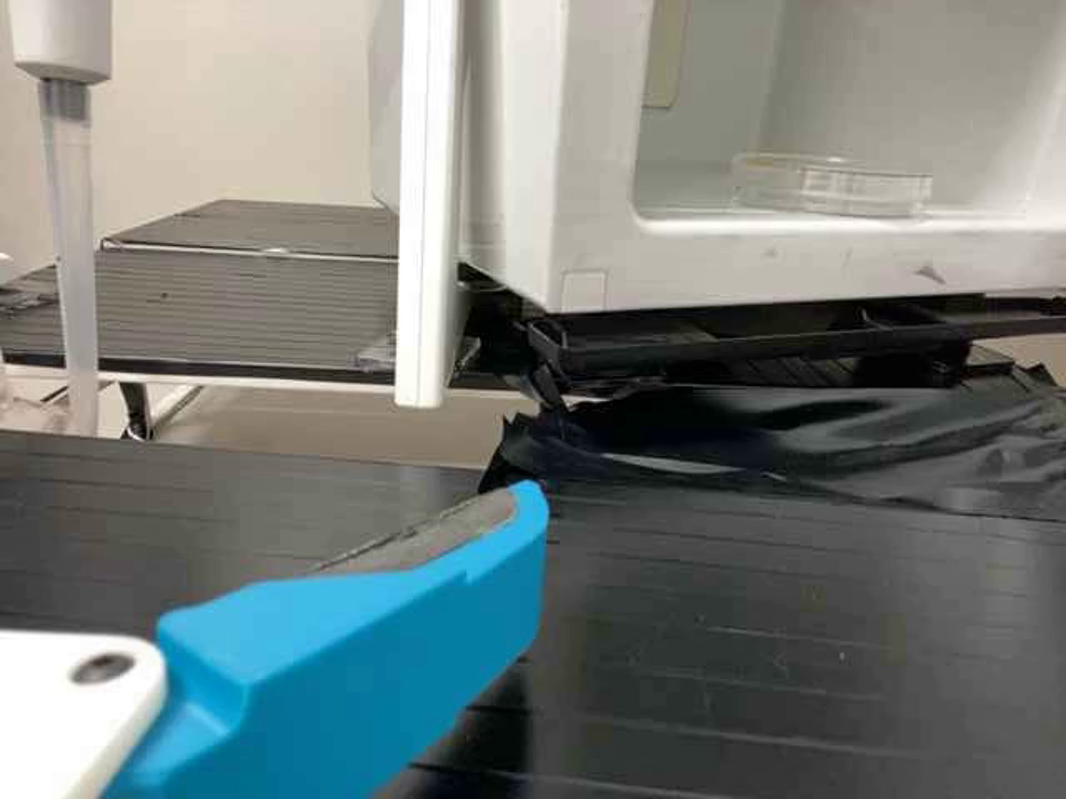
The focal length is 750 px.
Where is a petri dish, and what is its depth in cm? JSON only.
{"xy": [820, 183], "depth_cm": 35.2}
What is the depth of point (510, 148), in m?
0.291
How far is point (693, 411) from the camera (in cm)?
34.9
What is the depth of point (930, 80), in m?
0.456
